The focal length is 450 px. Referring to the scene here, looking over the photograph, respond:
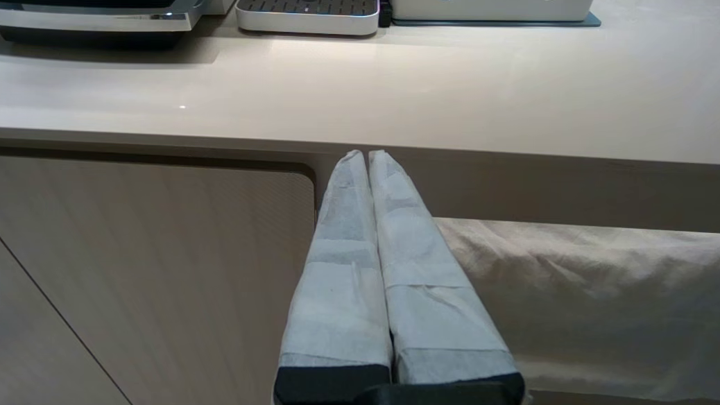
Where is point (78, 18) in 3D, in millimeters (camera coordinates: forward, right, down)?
(480, -314, -205)

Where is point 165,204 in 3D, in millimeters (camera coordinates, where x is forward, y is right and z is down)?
(487, -214, 3)

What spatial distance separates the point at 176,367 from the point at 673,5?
1009mm

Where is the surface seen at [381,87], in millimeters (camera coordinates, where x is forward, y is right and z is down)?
(507, 23, -129)

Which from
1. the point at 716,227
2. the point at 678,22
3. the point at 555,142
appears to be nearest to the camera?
the point at 555,142

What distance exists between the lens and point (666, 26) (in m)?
0.661

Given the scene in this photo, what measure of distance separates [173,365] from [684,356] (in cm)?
87.3

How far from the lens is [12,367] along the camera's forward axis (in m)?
0.850

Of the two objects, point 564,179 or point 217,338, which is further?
point 217,338

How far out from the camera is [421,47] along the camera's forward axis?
1.902ft

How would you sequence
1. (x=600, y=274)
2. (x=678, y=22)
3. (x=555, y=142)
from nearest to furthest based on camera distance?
(x=555, y=142) < (x=678, y=22) < (x=600, y=274)

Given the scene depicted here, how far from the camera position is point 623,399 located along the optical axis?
828 millimetres

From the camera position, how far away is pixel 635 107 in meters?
0.504

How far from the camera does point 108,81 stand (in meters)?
0.488

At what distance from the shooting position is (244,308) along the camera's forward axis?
0.641 meters

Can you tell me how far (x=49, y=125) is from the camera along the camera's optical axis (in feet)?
1.402

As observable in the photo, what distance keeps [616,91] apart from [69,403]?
46.98 inches

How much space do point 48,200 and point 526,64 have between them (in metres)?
0.581

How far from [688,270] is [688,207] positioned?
34.2 centimetres

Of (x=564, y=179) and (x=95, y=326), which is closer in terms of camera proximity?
(x=564, y=179)

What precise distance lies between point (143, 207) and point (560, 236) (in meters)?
0.641

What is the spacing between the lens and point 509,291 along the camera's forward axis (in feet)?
2.565

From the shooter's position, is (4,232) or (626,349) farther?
(626,349)
